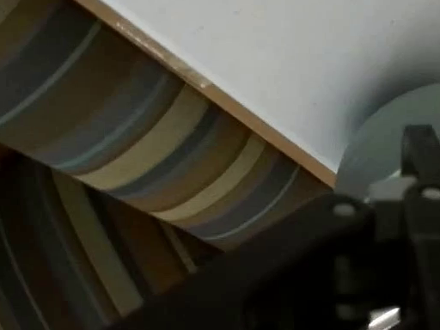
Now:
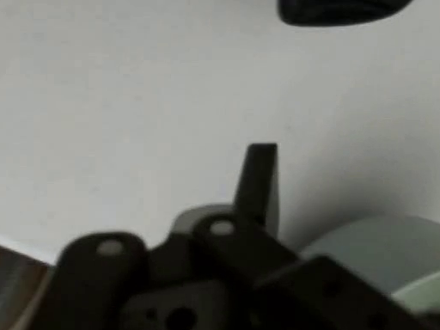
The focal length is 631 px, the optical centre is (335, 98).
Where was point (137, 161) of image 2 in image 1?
out of view
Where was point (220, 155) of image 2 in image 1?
[329, 2]
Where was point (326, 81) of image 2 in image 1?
out of view
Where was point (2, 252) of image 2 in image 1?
[146, 60]
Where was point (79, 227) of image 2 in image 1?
[213, 40]
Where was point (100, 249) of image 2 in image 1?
on the gripper
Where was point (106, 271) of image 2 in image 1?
on the gripper
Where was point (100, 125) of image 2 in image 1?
out of view
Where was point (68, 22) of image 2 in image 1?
out of view
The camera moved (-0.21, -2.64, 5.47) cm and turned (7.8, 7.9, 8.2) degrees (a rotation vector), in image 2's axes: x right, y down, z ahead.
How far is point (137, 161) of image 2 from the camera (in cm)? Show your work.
Match in image 1: out of view, so can't triangulate
Estimated depth ~ 25.7 cm
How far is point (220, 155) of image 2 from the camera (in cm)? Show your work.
Match in image 1: (329, 2)
Lens distortion: small
Corrected for the turn = (329, 2) rotated by (-7.8, -7.9, -8.2) degrees = (234, 96)
Shift in y = 96 - 155 = -59 px
Pixels from centre = 96 - 98 = -2 px
Depth = (focal length * move down - pixels from centre * move ahead) / shift = (631 * (-2.64) - (-2) * 5.47) / (-59) = (-1665.84 - (-10.94)) / (-59) = -1654.9 / (-59) = 28.0 cm
